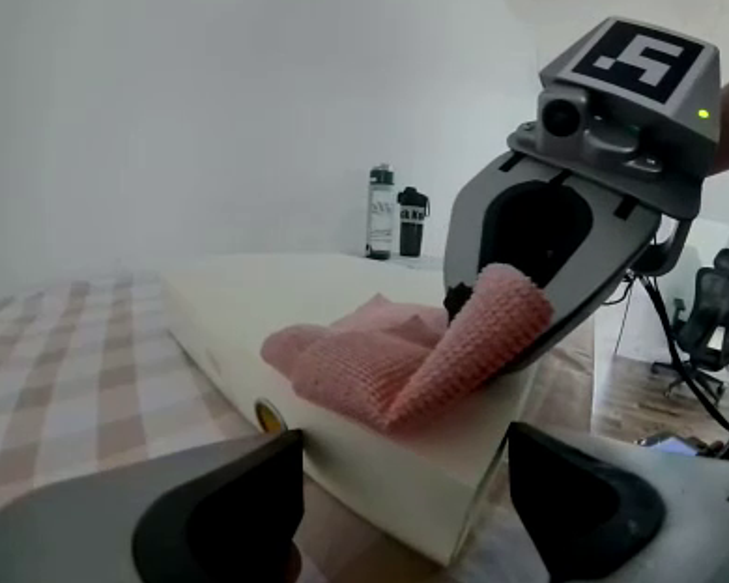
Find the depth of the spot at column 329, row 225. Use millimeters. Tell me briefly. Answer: The spot at column 329, row 225 has a depth from the camera of 779 millimeters.
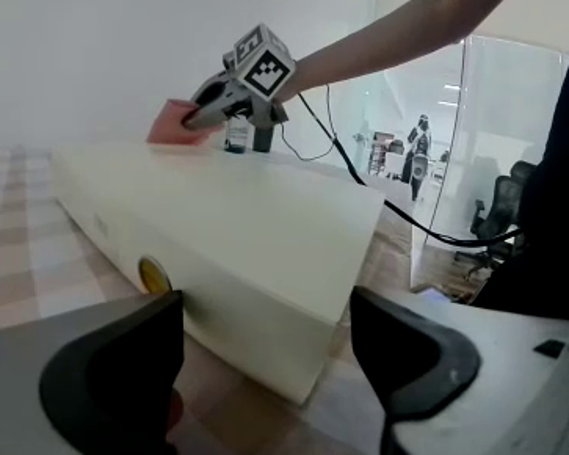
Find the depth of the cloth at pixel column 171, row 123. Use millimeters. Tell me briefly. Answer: The cloth at pixel column 171, row 123 has a depth from the camera of 328 millimeters.
